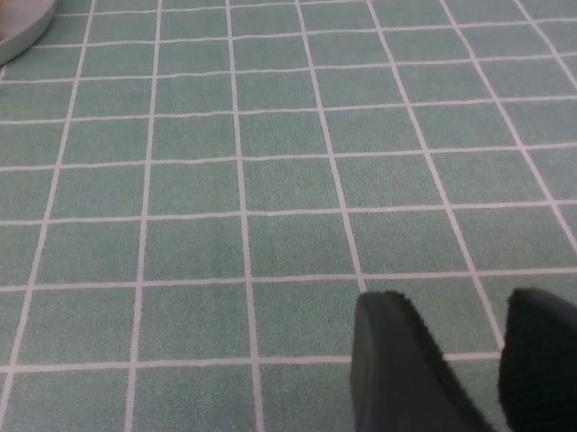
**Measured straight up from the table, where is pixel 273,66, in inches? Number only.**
0.0

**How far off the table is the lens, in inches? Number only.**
9.1

